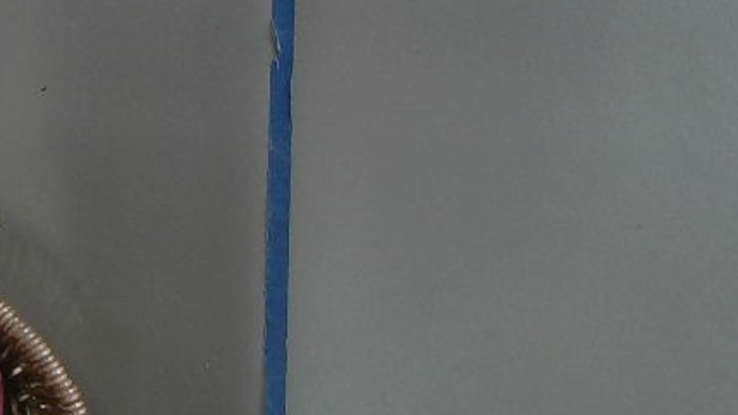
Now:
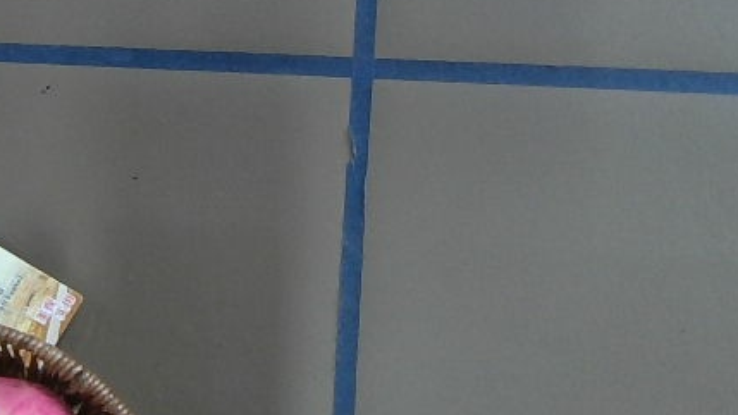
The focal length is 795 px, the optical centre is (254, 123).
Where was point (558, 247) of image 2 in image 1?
[501, 142]
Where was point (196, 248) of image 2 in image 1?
[113, 162]
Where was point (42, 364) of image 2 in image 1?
out of view
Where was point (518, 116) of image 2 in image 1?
[455, 0]
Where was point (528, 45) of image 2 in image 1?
out of view
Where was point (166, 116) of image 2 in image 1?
[73, 19]
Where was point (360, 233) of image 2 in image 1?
[287, 137]
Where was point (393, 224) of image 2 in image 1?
[322, 126]
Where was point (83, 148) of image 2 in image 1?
out of view
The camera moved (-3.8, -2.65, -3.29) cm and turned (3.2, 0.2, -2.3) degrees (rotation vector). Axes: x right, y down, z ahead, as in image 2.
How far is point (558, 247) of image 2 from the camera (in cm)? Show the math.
Match in image 1: (501, 142)
Lens distortion: small
Without the rotation = (501, 142) rotated by (-3.2, -0.2, 2.3) degrees = (497, 196)
Shift in x = 497 - 558 = -61 px
Pixels from centre = 497 - 254 = 243 px
Depth = (focal length * move right - pixels from centre * move ahead) / shift = (795 * (-3.8) - 243 * (-3.29)) / (-61) = (-3021 - (-799.47)) / (-61) = -2221.53 / (-61) = 36.4 cm
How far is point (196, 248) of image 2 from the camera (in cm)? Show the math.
Match in image 1: (113, 162)
Lens distortion: small
Without the rotation = (113, 162) rotated by (-3.2, -0.2, 2.3) degrees = (107, 201)
Shift in x = 107 - 196 = -89 px
Pixels from centre = 107 - 254 = -147 px
Depth = (focal length * move right - pixels from centre * move ahead) / shift = (795 * (-3.8) - (-147) * (-3.29)) / (-89) = (-3021 - 483.63) / (-89) = -3504.63 / (-89) = 39.4 cm
